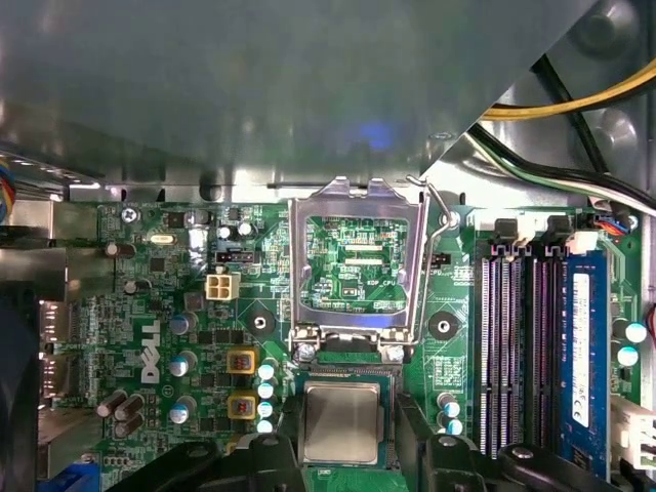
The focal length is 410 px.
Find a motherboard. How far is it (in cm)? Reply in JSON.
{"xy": [229, 313], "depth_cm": 16.9}
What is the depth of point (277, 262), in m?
0.169
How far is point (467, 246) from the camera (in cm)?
16.6
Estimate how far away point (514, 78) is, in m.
0.067
